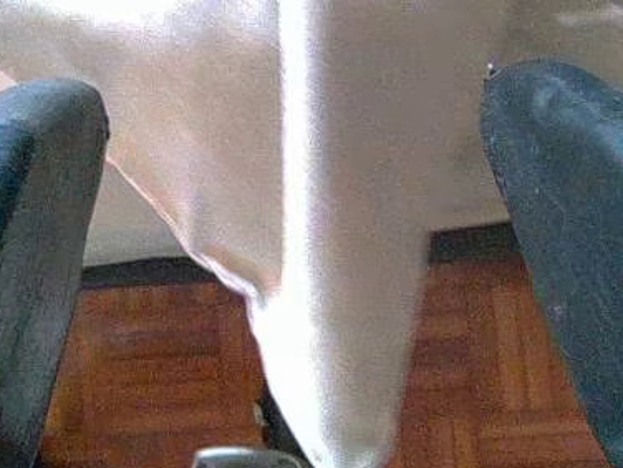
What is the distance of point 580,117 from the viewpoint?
2.86 inches

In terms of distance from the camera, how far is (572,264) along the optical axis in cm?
7.4

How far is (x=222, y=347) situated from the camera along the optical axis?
2.489 feet

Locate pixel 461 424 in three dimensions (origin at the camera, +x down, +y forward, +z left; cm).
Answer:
(20.0, 72.7, -15.8)

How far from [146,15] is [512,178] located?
0.313 ft

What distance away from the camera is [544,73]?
0.083m

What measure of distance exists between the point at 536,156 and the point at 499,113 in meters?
0.012

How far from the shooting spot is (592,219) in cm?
7.0

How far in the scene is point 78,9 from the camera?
153 millimetres

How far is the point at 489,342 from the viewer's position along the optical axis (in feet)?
2.377

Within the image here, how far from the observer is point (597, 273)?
0.070m

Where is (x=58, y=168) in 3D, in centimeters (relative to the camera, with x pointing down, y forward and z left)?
(-0.7, 7.5, 2.8)

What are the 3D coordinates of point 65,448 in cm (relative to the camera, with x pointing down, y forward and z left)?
(24.7, 78.5, 28.5)

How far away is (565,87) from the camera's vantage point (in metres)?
0.078
